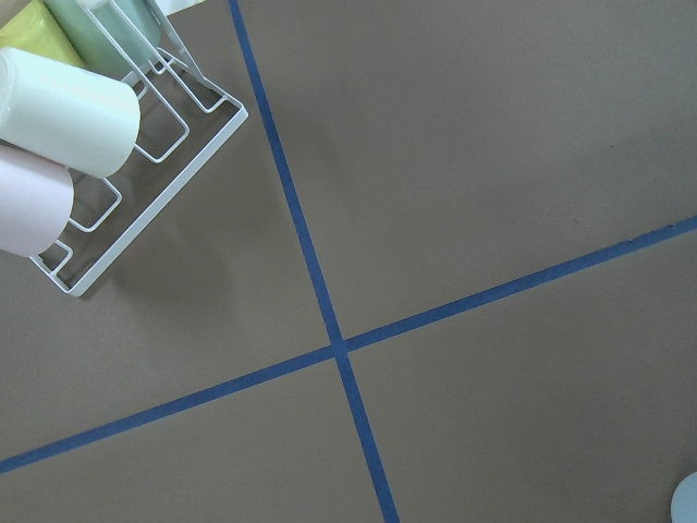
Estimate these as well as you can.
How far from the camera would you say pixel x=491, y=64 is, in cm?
45.0 cm
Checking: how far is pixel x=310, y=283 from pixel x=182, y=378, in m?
0.126 m
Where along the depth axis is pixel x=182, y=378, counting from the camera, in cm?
40.1 cm
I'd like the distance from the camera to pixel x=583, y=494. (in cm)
33.1 cm
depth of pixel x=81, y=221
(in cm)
45.9 cm
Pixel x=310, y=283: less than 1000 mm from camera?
yes
